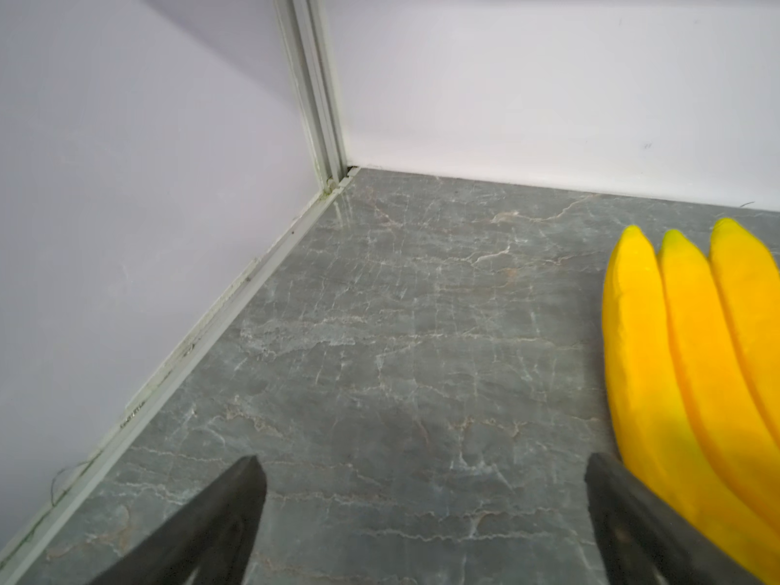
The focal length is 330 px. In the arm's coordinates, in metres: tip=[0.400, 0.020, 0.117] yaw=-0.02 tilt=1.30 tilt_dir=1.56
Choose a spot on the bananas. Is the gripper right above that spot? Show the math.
Bananas: pixel (703, 379)
Going straight down, the gripper lands at: (421, 564)
Gap right in the picture ≈ 0.165 m
Gap up in the picture ≈ 0.067 m
Picture right, in the arm's axes = (cos(yaw), sin(yaw)) = (cos(-0.02), sin(-0.02)) = (1.000, -0.020)
Picture up, in the arm's axes = (-sin(yaw), cos(yaw)) = (0.020, 1.000)
Move = gap right × picture right + gap up × picture up = 0.165 × (1.000, -0.020) + 0.067 × (0.020, 1.000) = (0.166, 0.064) m
Target = tip + move = (0.400, 0.020) + (0.166, 0.064) = (0.566, 0.084) m
Distance to move = √(0.166² + 0.064²) = 0.178 m
Lined up (within 0.02 m)? 0.178 ≥ 0.02, so no
